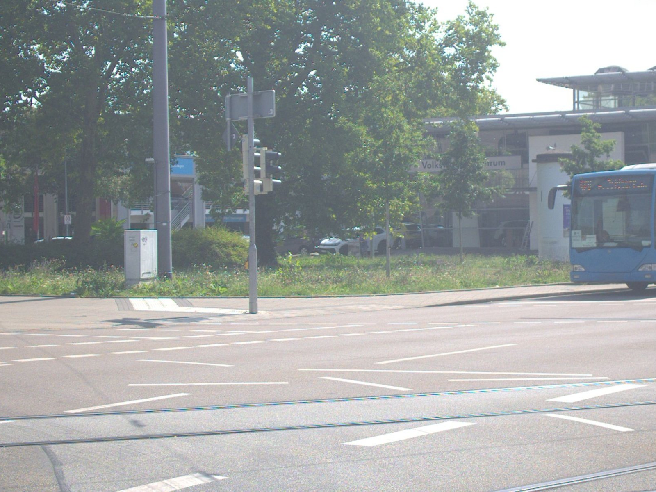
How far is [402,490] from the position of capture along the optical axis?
814cm

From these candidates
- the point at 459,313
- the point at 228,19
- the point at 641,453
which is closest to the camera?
the point at 641,453

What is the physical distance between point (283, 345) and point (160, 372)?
3979 mm

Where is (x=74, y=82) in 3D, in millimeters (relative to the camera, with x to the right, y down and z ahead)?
(-9283, -5930, 51278)

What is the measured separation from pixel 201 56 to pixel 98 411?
38025 millimetres

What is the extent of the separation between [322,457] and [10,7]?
3872 cm

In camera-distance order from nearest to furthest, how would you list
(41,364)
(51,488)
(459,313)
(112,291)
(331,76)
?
(51,488)
(41,364)
(459,313)
(112,291)
(331,76)

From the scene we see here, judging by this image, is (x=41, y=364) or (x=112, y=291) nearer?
(x=41, y=364)

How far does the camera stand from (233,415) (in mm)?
11383

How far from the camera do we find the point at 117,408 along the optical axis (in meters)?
11.9

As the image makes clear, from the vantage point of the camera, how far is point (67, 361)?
15.9 metres

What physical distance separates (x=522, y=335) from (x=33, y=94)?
28.2 m

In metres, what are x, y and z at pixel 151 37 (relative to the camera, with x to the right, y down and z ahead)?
(-5.14, -6.01, 40.84)

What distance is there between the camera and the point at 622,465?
29.2ft

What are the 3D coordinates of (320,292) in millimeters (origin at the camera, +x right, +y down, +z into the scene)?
(-170, 1025, 30975)

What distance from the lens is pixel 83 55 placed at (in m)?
49.3

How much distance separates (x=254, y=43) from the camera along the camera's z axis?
50631 millimetres

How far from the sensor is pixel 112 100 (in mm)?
48481

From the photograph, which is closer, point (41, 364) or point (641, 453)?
point (641, 453)

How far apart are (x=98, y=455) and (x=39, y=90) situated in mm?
44432

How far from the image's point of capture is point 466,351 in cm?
1644

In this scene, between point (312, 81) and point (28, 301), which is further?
point (312, 81)

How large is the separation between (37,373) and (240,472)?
613cm
